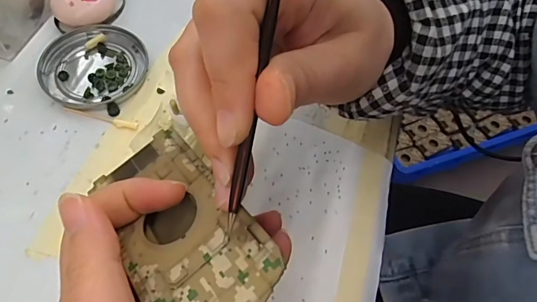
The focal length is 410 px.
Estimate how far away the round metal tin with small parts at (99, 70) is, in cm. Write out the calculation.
Opposite edges: (36, 69), (148, 69)
Real size ≈ 8.7 cm
Apparent size = 148 - 36 = 112 px
Depth = focal length · real size / apparent size = 410 · 8.7 / 112 = 31.8 cm
